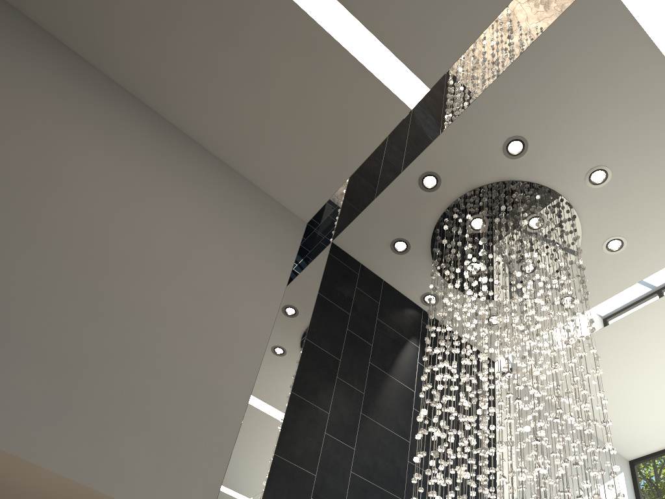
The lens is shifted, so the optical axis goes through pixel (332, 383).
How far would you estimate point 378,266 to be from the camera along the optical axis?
18.1 ft

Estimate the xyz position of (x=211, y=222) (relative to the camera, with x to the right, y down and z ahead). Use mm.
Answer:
(-973, -1297, 4498)

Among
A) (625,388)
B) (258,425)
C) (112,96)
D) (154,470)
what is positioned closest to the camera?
(154,470)

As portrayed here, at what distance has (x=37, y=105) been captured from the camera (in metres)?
3.94

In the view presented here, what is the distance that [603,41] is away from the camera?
373 cm

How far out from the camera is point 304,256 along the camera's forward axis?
5.03 metres

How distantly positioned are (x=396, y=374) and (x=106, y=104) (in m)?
3.23

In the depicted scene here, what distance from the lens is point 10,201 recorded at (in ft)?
11.5

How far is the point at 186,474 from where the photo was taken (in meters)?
3.44

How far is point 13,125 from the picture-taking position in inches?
148

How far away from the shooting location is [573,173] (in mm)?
4469

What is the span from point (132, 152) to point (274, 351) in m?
1.88

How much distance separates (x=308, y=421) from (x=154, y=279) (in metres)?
1.50

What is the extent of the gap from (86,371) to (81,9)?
2.83 metres

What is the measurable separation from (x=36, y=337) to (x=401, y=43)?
3.14m

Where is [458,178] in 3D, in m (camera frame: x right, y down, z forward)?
(1.05, -1.71, 4.66)

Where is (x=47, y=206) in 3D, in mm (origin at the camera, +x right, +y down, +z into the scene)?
(-1854, -1157, 3645)

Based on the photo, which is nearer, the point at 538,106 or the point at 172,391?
the point at 172,391

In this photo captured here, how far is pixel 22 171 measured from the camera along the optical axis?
3640mm

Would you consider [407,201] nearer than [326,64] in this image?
No

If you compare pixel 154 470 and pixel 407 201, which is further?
pixel 407 201

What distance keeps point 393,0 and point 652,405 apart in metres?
5.06

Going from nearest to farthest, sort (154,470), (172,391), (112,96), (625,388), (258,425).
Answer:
(154,470) → (172,391) → (258,425) → (112,96) → (625,388)
